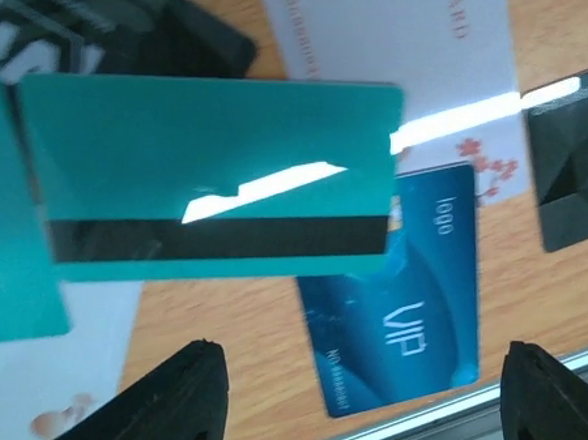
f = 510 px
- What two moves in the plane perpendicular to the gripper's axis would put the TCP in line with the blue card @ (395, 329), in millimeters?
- right by 9 millimeters; down by 36 millimeters
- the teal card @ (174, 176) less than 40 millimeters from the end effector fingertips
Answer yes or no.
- no
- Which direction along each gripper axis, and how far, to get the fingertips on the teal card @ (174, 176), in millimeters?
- left by 46 millimeters; up by 21 millimeters; forward by 40 millimeters
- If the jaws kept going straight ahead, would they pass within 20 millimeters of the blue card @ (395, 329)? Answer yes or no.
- no
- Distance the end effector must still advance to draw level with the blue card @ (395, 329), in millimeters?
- approximately 53 millimeters
